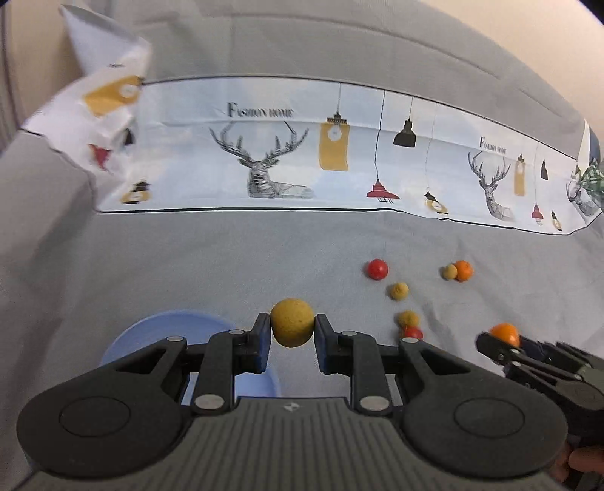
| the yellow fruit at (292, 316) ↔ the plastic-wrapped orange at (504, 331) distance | 8 inches |
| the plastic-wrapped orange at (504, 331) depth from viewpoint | 8 inches |
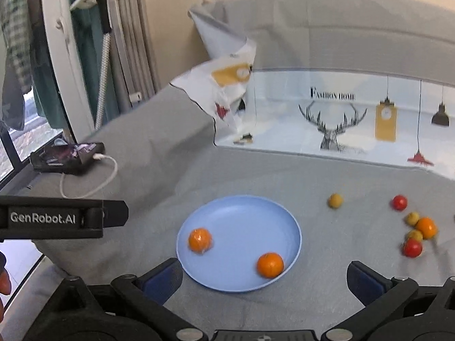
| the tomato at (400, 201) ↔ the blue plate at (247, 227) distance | 12 inches |
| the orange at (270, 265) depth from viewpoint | 14 inches |
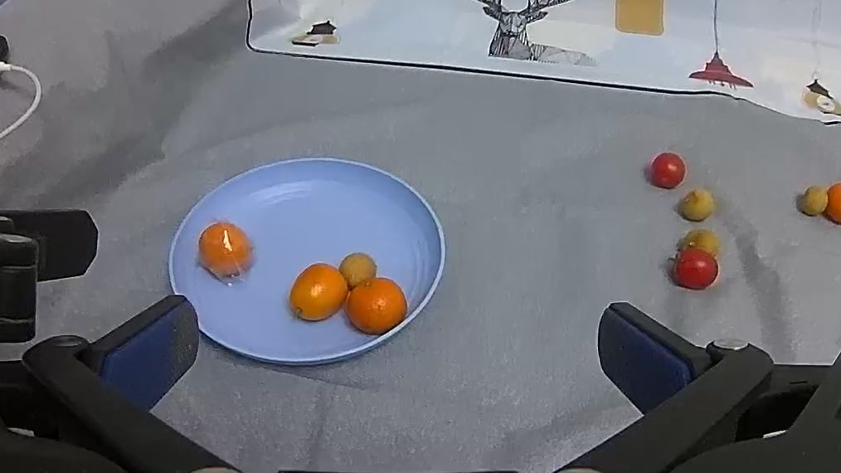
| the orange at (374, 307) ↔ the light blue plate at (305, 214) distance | 5 inches |
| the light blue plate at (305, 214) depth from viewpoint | 19 inches |
